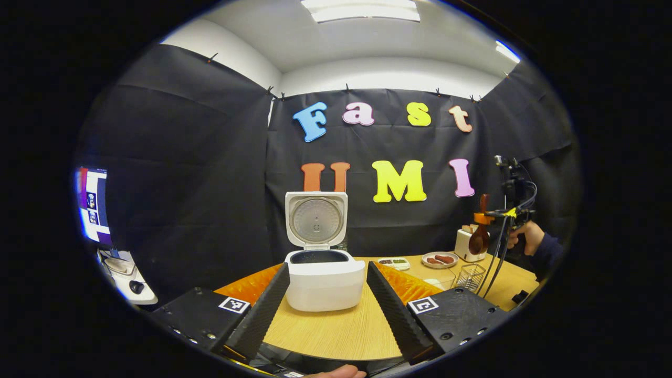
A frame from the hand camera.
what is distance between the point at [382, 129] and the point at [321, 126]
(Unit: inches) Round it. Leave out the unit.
16
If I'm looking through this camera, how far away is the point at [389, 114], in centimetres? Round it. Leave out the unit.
102
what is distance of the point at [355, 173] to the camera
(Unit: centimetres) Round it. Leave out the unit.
102
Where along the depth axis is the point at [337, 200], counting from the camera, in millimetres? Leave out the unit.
604
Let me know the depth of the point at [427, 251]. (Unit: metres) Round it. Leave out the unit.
0.85
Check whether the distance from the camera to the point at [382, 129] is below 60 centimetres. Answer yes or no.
No
